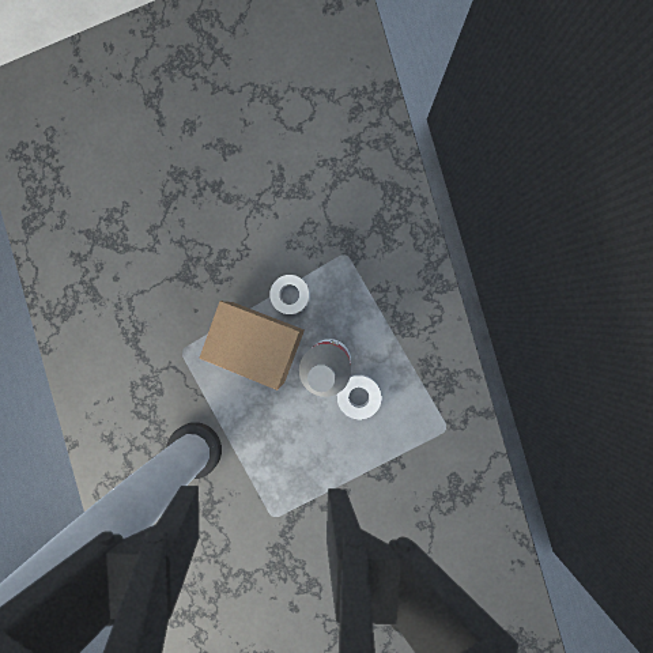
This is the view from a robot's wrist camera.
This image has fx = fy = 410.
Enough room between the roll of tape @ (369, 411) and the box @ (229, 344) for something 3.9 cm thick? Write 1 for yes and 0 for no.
1

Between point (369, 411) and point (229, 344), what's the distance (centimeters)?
23.7

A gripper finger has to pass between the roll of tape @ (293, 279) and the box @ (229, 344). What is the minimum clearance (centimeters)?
1.3

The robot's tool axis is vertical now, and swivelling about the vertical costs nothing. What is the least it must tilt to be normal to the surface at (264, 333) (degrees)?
0

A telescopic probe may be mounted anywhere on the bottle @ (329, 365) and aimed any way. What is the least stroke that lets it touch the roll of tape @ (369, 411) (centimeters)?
0.7

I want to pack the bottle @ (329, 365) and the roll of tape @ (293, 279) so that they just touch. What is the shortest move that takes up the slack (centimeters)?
5.7

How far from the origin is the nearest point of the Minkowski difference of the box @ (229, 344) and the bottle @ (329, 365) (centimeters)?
2.2

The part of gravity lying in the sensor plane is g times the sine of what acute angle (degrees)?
4

